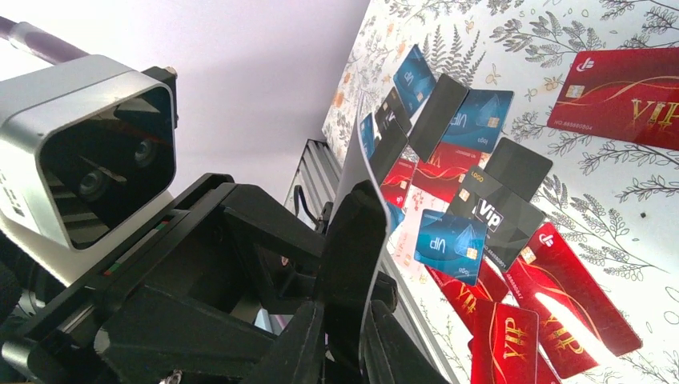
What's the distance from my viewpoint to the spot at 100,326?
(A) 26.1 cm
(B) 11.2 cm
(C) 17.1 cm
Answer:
(B)
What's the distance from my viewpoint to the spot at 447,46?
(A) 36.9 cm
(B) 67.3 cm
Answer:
(A)
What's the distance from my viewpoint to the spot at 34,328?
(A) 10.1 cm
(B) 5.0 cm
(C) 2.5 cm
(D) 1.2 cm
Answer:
(A)
